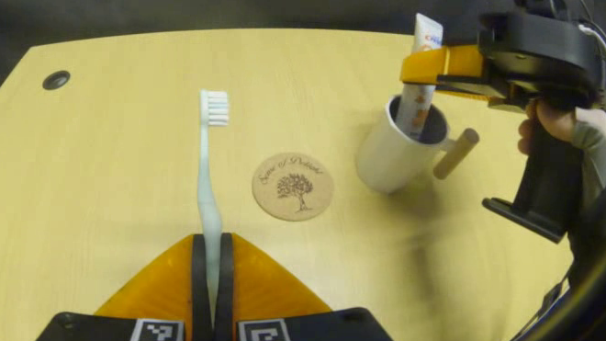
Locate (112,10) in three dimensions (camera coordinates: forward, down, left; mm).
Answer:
(461, -404, 410)

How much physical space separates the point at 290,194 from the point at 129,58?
0.397 metres

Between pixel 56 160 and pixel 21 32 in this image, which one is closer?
pixel 56 160

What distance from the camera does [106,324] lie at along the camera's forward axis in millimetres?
63

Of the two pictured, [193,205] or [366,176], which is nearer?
[193,205]

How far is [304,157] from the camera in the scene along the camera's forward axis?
15.08 inches

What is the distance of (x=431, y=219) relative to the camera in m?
0.373

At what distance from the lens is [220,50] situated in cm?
47.9

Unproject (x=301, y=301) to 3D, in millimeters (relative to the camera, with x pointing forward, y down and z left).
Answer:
(99, 55, -3)

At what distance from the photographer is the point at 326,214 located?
0.349 meters

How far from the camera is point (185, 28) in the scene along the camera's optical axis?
22.07 inches

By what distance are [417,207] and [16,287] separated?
510mm

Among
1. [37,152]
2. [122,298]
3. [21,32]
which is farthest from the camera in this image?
[21,32]

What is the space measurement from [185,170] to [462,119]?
1.632ft

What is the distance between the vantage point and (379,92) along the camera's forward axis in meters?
0.493

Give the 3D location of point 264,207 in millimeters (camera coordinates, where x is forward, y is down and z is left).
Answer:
(335, 48, 42)

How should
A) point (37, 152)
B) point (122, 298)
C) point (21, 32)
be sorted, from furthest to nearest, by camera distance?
point (21, 32)
point (37, 152)
point (122, 298)

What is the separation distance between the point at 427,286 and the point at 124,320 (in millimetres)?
350

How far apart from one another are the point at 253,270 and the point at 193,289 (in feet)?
0.094

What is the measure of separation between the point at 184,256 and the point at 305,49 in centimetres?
51.0

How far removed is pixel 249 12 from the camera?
1.883 feet

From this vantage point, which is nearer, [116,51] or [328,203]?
[328,203]

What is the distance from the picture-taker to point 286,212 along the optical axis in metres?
0.338
